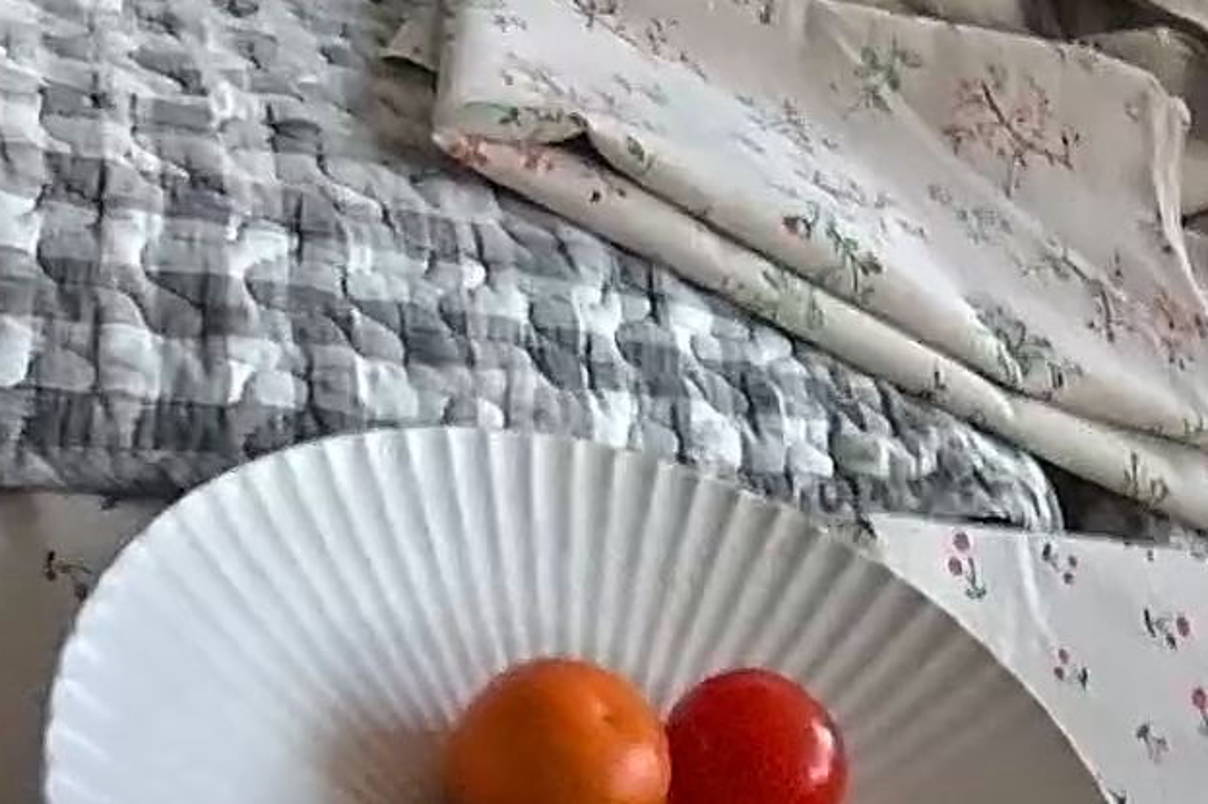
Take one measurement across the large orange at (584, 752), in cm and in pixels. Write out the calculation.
Real size ≈ 4.1 cm
Edge pixels: (453, 729), (670, 768)
Size in the image = √((670 − 453)² + (768 − 729)²) = 220 px
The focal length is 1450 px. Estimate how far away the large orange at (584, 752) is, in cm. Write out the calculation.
Distance = focal length × real size / size in the image = 1450 × 4.1 / 220 = 27.0 cm
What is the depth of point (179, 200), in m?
0.350
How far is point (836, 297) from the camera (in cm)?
41.9
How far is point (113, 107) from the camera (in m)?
0.366
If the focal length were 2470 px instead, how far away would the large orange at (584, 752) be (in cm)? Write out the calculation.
Distance = focal length × real size / size in the image = 2470 × 4.1 / 220 = 46.0 cm
